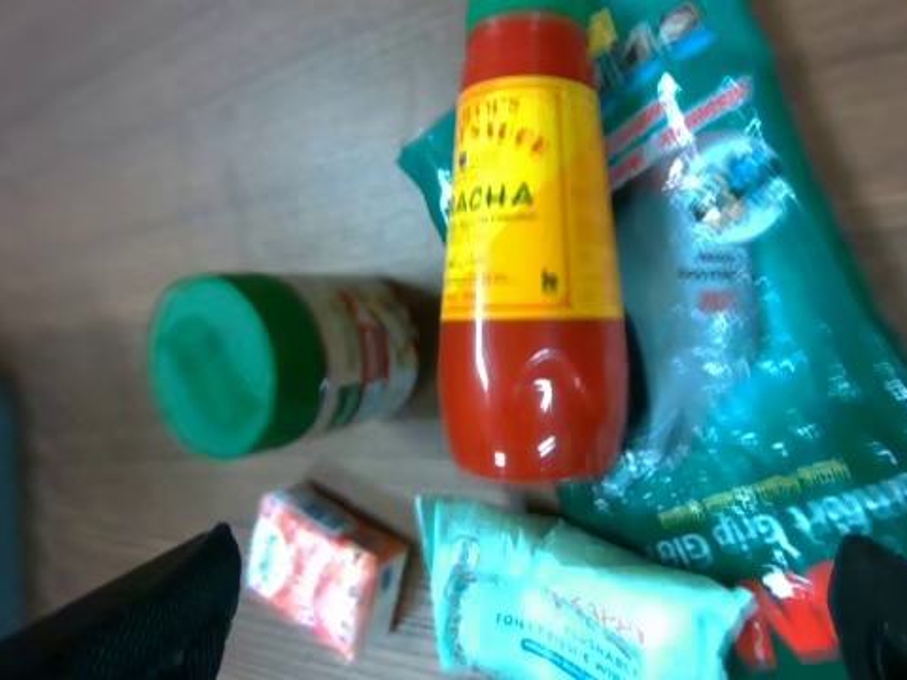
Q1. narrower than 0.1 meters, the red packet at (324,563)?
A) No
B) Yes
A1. B)

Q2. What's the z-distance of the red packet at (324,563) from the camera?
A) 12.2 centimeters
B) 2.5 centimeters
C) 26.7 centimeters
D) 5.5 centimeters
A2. C)

